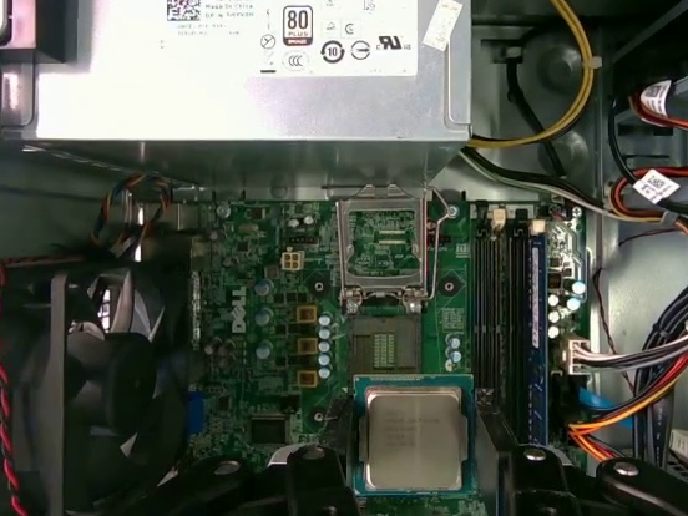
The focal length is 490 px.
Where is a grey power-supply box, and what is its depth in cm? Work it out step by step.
Location: (291, 52)
Edges: (79, 52), (470, 52)
Size in pixels = 470 − 79 = 391 px
Real size ≈ 11.6 cm
Distance from the camera = focal length × real size ÷ size in pixels = 490 × 11.6 ÷ 391 = 14.5 cm
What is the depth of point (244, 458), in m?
0.282
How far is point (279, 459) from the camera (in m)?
0.109
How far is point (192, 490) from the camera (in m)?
0.092
